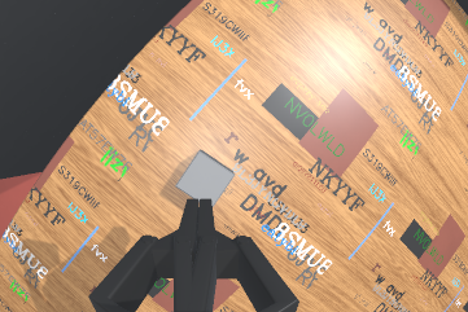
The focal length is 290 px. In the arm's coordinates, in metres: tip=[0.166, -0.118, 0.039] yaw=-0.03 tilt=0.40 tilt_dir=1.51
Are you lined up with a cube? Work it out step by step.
Cube: at (205, 178)
Spot straight below the gripper: (205, 182)
Offset right in the picture ≈ 0.000 m
Offset up in the picture ≈ 0.004 m
Picture right, in the arm's axes = (cos(yaw), sin(yaw)) = (cos(-0.03), sin(-0.03)) = (1.000, -0.030)
Picture up, in the arm's axes = (-sin(yaw), cos(yaw)) = (0.030, 1.000)
Move = offset right × picture right + offset up × picture up = 0.000 × (1.000, -0.030) + 0.004 × (0.030, 1.000) = (0.000, 0.004) m
Target = tip + move = (0.166, -0.118) + (0.000, 0.004) = (0.166, -0.114) m
Distance to move = √(0.000² + 0.004²) = 0.004 m
Lined up (within 0.02 m)? 0.004 < 0.02, so yes
